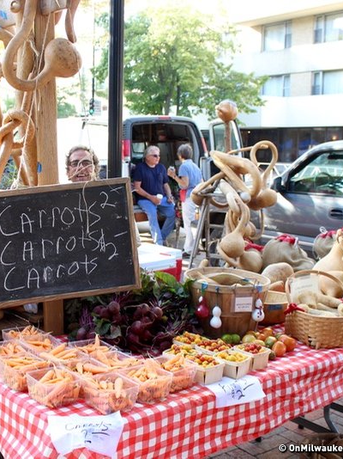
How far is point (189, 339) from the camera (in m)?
2.486
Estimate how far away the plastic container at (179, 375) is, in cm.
211.9
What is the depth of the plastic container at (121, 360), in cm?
220.3
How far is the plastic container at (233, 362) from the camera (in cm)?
224.4
